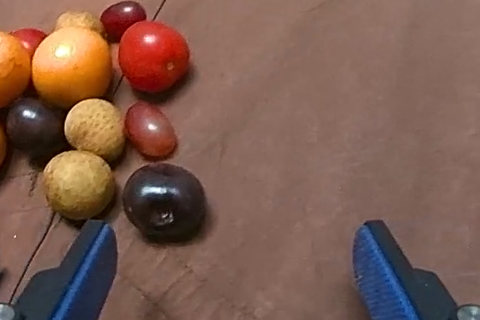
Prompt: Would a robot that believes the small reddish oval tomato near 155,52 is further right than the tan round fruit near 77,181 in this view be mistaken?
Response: no

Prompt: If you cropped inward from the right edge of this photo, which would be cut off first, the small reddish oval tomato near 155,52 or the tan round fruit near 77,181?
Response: the small reddish oval tomato

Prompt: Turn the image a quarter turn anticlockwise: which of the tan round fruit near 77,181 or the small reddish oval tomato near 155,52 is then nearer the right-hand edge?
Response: the tan round fruit

